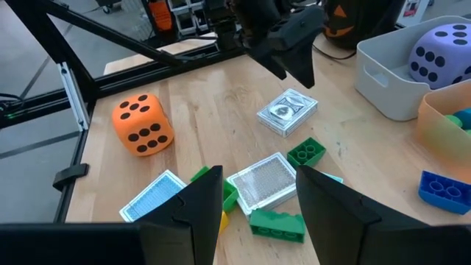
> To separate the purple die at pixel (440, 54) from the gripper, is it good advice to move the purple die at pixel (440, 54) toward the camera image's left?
no
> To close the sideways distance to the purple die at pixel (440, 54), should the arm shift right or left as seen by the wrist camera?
right
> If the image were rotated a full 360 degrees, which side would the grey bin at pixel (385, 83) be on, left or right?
right
